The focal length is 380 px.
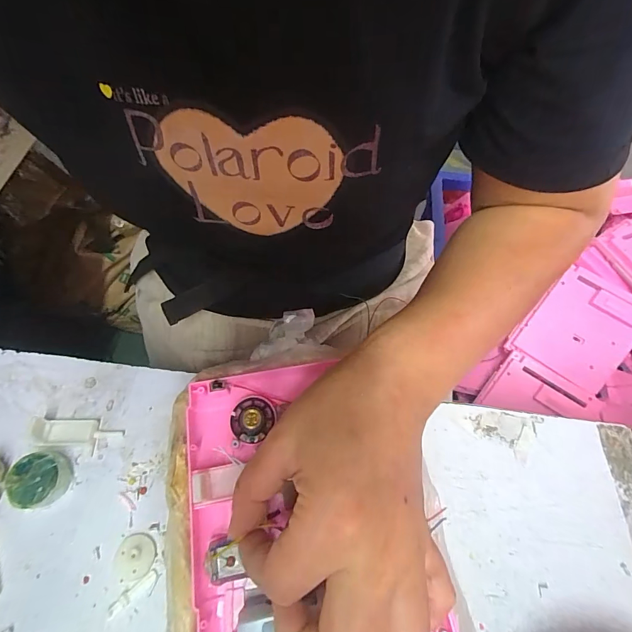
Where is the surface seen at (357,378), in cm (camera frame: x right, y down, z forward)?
(2.0, 3.0, 19.0)

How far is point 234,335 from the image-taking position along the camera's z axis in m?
0.388

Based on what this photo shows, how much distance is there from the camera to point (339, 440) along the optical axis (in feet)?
0.555

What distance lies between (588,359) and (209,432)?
1.780 feet

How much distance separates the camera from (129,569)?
0.236 m

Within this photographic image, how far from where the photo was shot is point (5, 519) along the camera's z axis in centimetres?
24.7

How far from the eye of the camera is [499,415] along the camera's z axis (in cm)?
30.0

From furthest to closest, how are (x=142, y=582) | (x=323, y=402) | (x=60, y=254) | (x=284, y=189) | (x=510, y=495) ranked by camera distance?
(x=60, y=254)
(x=510, y=495)
(x=142, y=582)
(x=284, y=189)
(x=323, y=402)

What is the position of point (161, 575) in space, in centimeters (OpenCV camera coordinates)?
(-9.7, 15.9, 24.1)

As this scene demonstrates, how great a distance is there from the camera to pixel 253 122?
178 mm

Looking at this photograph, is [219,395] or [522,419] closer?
[219,395]

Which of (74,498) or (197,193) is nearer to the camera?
(197,193)

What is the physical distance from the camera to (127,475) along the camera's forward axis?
0.864 ft

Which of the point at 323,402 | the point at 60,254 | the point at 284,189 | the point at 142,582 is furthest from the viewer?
the point at 60,254

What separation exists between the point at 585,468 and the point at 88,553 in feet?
1.139

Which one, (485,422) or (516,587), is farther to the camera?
(485,422)

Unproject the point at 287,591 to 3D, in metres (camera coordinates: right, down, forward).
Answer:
(-0.012, 0.111, 0.160)

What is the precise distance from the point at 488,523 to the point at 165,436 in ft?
0.763

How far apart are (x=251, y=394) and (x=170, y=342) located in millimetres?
175

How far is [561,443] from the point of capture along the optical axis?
0.297 meters

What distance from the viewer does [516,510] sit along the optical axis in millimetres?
272

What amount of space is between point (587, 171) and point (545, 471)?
209mm

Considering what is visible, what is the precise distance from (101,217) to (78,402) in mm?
630
